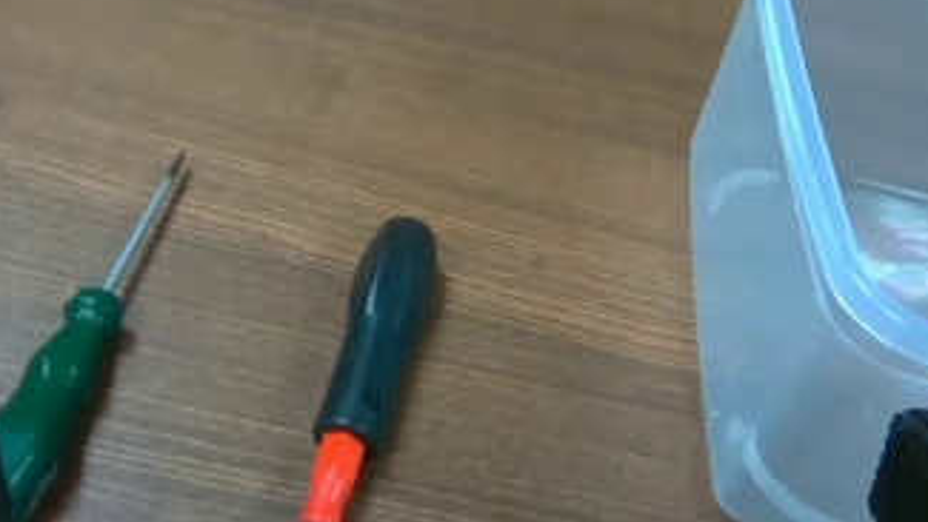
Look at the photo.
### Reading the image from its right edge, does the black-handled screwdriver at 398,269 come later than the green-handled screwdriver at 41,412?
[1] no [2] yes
[1]

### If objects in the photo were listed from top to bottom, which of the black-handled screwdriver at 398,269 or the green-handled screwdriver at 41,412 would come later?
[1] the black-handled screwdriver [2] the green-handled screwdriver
[2]

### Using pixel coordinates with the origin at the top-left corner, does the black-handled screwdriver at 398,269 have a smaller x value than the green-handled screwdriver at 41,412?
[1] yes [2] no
[2]

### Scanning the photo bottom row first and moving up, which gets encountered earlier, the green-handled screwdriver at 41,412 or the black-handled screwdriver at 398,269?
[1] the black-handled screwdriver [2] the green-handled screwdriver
[2]

